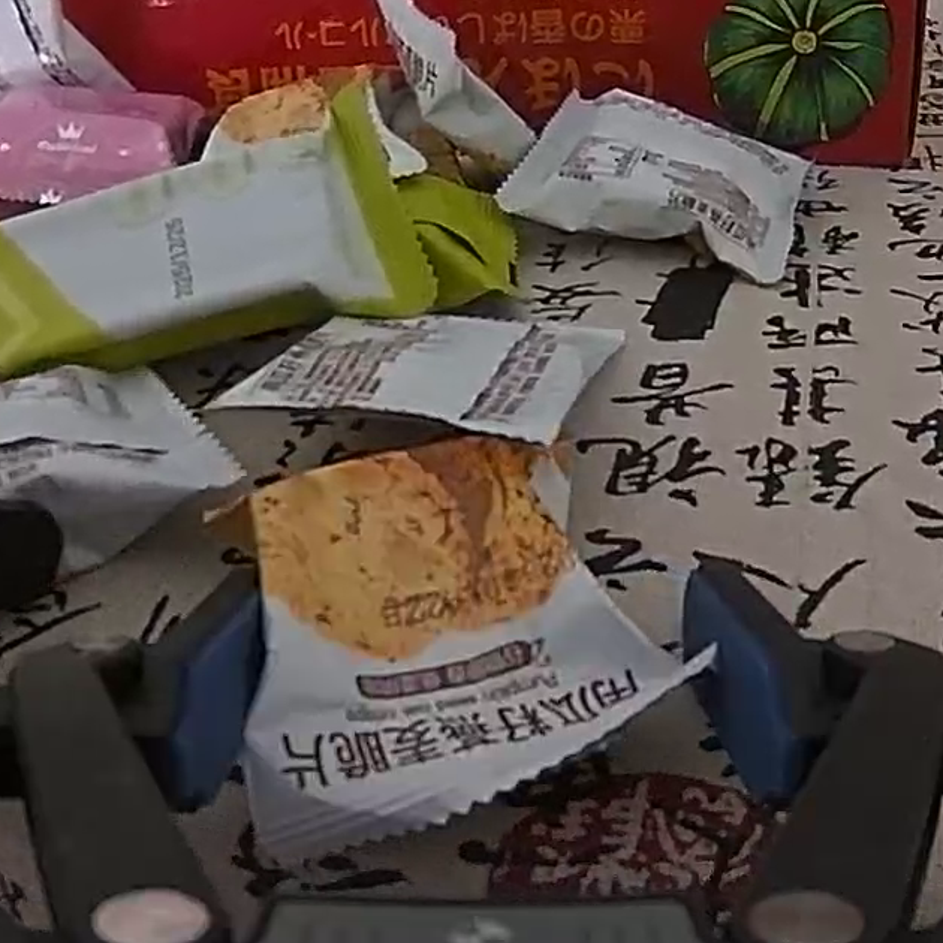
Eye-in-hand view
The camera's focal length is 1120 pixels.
The biscuit packet seen at x=443, y=647 or the red cardboard box seen at x=750, y=5: which one is nearer the camera?
=> The biscuit packet.
Before I go further, how long is the white cracker packet seen at x=626, y=166?
=> 7.1 cm.
Estimate the true distance between the red cardboard box seen at x=750, y=5 and the white cracker packet seen at x=626, y=166.
=> 7.9 cm.
how far the biscuit packet seen at x=443, y=647 from the long green bar packet seen at x=276, y=234
=> 12.2 cm.
